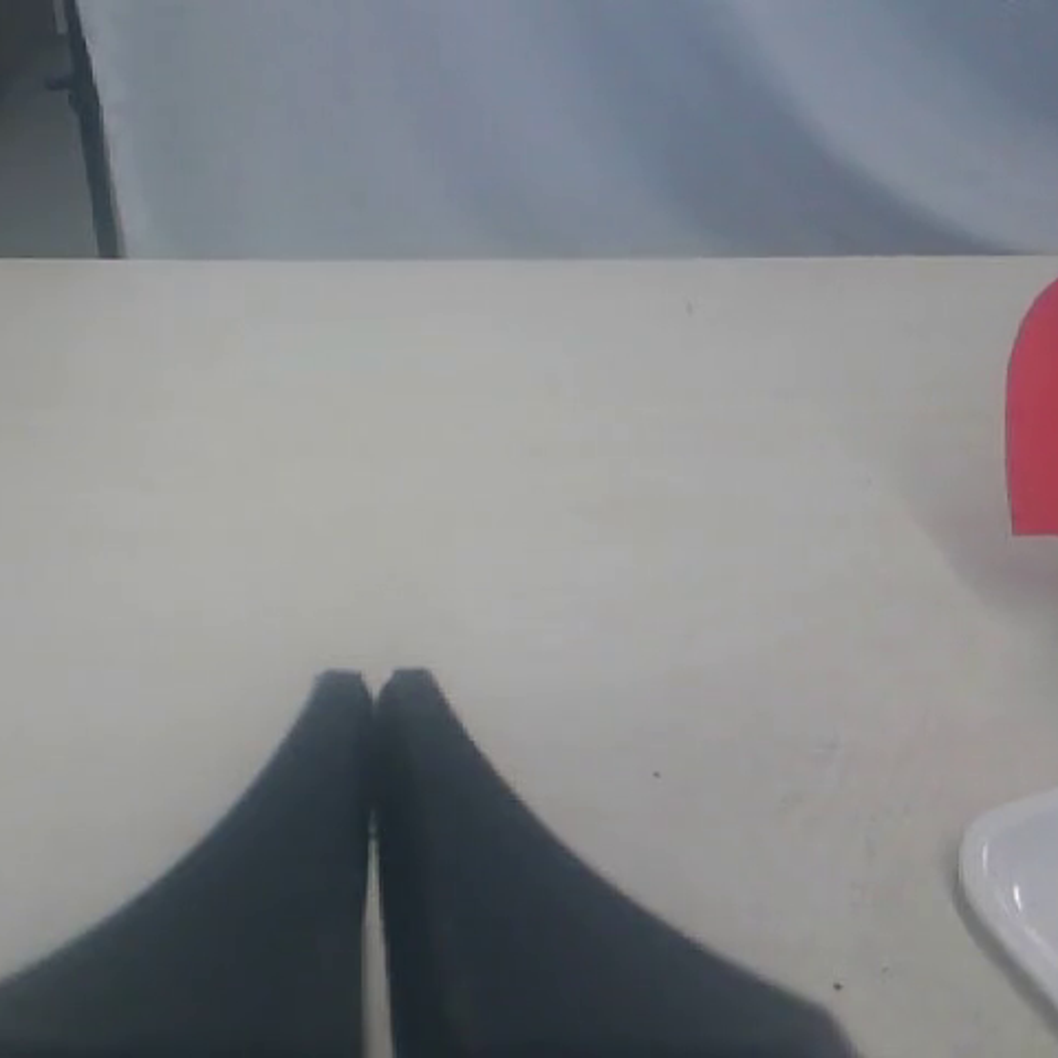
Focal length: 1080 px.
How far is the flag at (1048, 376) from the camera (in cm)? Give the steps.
Real size ≈ 8.6 cm
Opposite edges: (1048, 287), (1048, 534)
Apparent size = 534 - 287 = 247 px
Distance from the camera = focal length × real size / apparent size = 1080 × 8.6 / 247 = 37.6 cm
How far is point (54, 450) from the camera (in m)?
0.49
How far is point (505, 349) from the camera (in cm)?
57.1
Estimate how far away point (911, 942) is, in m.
0.29
